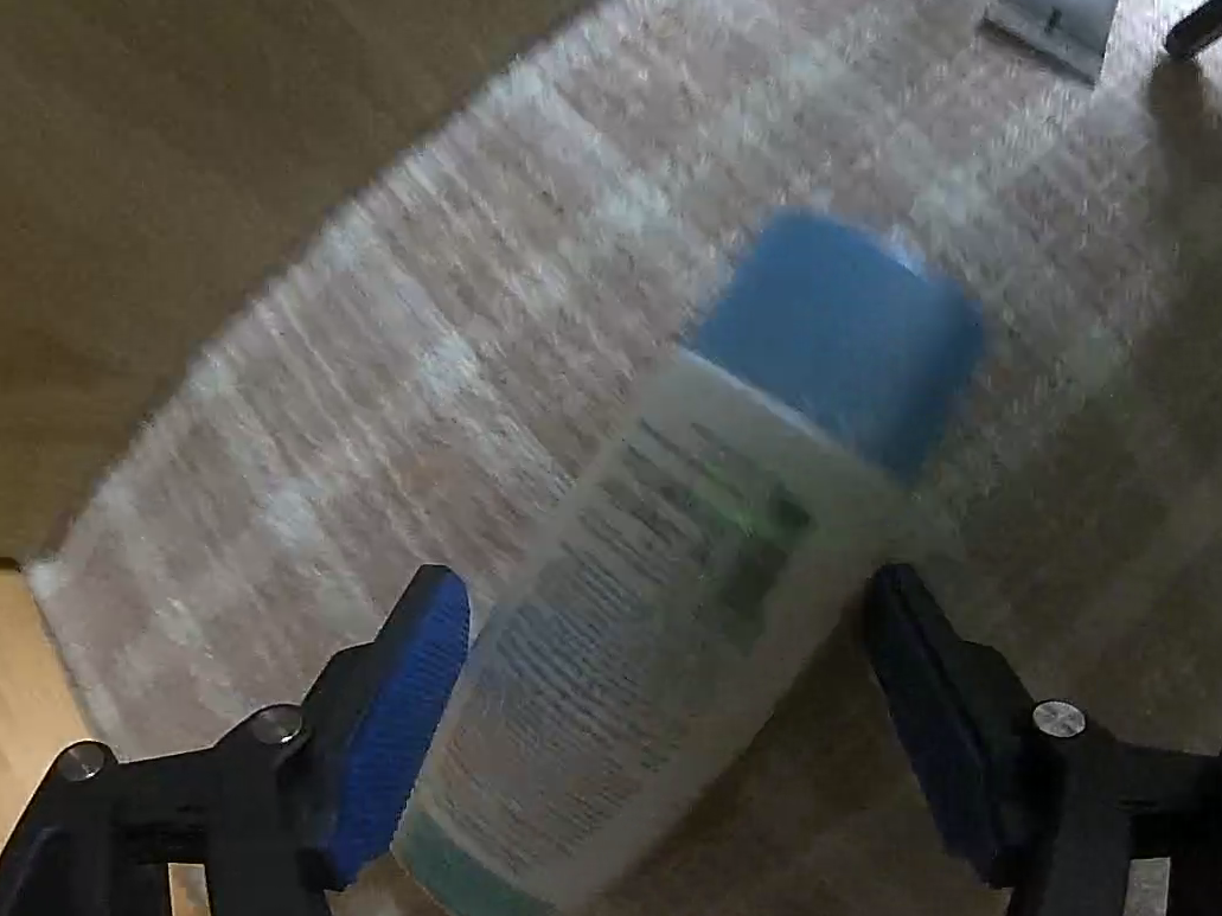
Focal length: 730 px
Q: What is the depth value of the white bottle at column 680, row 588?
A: About 0.100 metres.
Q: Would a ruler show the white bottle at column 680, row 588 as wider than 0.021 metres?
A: Yes.
